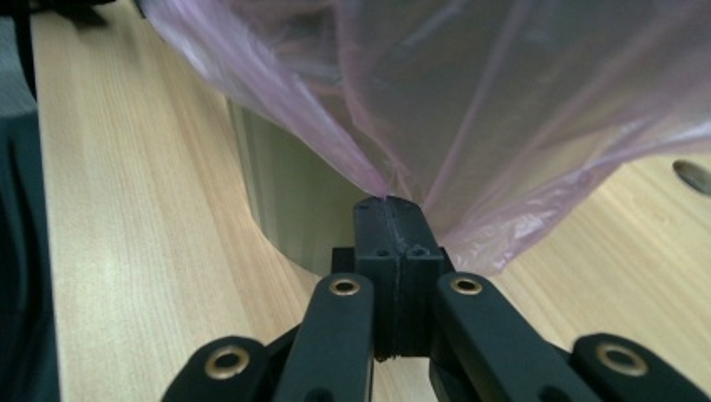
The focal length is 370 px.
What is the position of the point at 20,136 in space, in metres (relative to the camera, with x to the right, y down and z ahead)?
(-0.272, -0.053, 0.295)

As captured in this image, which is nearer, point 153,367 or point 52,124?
point 153,367

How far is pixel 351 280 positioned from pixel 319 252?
12.3 centimetres

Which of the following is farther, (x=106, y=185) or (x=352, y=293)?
(x=106, y=185)

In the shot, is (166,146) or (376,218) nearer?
(376,218)

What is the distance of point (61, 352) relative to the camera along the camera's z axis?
0.166 meters

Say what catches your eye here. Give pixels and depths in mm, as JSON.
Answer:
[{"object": "bin", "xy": [289, 191], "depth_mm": 168}]

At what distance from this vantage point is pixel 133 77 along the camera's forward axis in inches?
11.37

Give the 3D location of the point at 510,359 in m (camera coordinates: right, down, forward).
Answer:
(0.022, 0.023, 0.052)

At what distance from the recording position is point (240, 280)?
20.4 cm

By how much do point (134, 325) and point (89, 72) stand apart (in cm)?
21.6

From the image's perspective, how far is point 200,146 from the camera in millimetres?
257

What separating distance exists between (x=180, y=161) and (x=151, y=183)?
0.079 feet

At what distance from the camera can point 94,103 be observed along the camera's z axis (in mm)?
264

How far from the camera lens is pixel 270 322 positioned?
0.193m

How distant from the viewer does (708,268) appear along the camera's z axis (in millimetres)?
279

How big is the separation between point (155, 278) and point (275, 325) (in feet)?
0.230

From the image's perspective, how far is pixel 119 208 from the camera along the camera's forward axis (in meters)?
0.216
